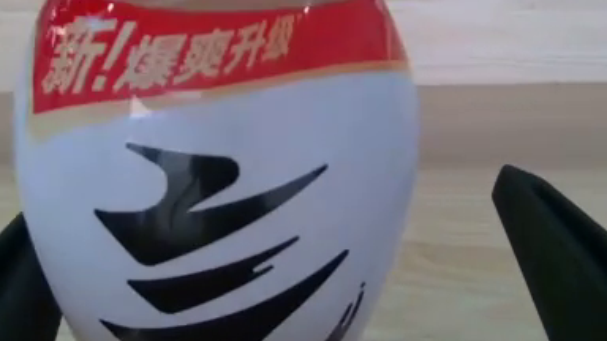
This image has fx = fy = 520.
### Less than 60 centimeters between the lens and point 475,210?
yes

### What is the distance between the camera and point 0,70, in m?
~0.44 meters

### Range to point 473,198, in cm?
~30 centimeters

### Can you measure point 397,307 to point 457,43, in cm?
~24 centimeters

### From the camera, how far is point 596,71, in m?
~0.42 meters

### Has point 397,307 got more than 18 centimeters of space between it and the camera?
yes

